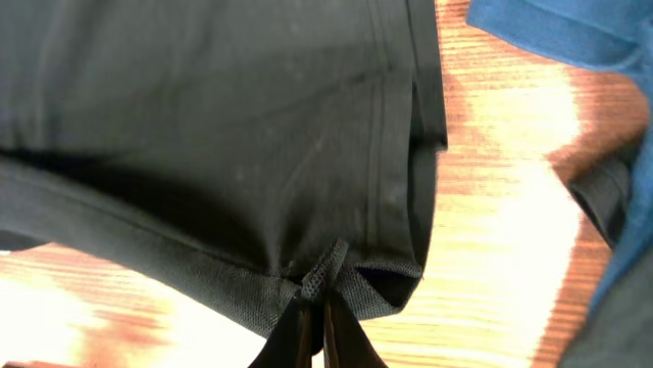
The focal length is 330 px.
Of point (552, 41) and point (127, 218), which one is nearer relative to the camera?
point (552, 41)

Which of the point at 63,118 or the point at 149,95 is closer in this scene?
the point at 149,95

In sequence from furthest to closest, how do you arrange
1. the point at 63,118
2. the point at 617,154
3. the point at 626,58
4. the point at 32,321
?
1. the point at 32,321
2. the point at 63,118
3. the point at 617,154
4. the point at 626,58

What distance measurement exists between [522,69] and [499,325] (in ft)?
0.587

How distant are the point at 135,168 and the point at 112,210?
0.040 m

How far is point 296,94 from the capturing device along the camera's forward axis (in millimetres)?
208

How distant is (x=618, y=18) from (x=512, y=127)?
6.2 centimetres

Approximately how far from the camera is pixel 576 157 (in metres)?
0.184

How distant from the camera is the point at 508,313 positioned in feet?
0.768

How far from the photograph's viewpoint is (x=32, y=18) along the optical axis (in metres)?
0.232

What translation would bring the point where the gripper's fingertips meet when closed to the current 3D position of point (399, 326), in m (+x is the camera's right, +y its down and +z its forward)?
(0.061, 0.080, 0.168)

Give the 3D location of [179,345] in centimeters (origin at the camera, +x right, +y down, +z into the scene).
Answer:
(-15.2, 17.0, 34.5)

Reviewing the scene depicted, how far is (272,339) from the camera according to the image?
6.4cm

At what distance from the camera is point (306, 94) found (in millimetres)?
206

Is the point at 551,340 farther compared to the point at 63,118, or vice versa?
the point at 63,118

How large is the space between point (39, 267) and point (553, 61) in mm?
487

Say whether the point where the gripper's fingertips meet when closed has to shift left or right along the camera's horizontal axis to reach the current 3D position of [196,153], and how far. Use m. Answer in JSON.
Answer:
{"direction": "left", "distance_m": 0.093}

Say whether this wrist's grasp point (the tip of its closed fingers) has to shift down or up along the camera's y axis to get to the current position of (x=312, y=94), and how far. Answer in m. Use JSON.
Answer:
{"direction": "up", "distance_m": 0.089}

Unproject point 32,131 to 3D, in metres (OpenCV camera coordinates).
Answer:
(-0.245, -0.043, 0.276)

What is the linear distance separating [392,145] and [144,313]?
12.20 inches

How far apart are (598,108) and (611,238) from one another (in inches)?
2.94

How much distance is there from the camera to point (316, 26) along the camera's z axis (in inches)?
7.44

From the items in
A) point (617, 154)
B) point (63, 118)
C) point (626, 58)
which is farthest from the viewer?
point (63, 118)

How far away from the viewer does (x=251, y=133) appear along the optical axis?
225mm

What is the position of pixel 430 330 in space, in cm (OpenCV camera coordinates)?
(8.3, 11.5, 25.7)

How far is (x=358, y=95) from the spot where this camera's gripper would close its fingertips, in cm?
13.4

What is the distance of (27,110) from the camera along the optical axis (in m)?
0.267
